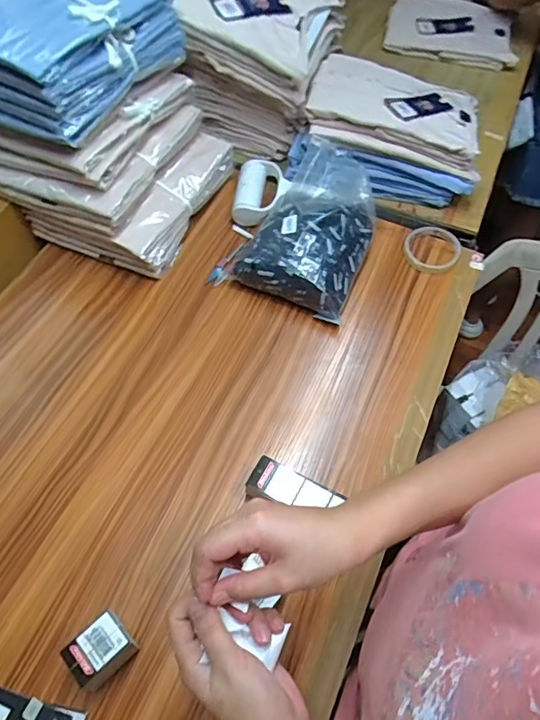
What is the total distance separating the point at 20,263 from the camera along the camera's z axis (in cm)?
73.2

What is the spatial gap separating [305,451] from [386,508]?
0.24m

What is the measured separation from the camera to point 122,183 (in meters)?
0.65

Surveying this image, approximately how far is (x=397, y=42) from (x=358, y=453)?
2.996ft

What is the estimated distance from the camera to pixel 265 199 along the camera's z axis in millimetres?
771

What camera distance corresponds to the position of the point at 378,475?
56.0cm

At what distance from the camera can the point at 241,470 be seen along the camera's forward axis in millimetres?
570

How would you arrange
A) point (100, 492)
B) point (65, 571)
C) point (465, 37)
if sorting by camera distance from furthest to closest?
point (465, 37)
point (100, 492)
point (65, 571)

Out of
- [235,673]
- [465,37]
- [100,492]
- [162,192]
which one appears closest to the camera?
[235,673]

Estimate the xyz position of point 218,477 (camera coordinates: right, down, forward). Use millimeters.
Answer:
(-61, 140, 567)

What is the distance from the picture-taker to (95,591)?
1.641ft

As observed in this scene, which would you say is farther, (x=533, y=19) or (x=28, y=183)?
(x=533, y=19)

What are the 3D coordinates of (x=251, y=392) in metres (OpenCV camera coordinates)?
(-0.023, 0.043, 0.616)

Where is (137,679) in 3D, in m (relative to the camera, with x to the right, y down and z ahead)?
(-0.127, 0.306, 0.450)

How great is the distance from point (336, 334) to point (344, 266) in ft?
0.31

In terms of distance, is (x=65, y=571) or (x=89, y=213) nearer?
(x=65, y=571)

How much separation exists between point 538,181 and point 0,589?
1.36 m

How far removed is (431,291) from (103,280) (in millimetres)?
493

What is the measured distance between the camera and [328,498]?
0.50m

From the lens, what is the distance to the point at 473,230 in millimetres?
766

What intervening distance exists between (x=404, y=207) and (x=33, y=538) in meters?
0.71

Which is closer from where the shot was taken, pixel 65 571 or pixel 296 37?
pixel 65 571

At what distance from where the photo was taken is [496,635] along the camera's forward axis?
0.772 feet
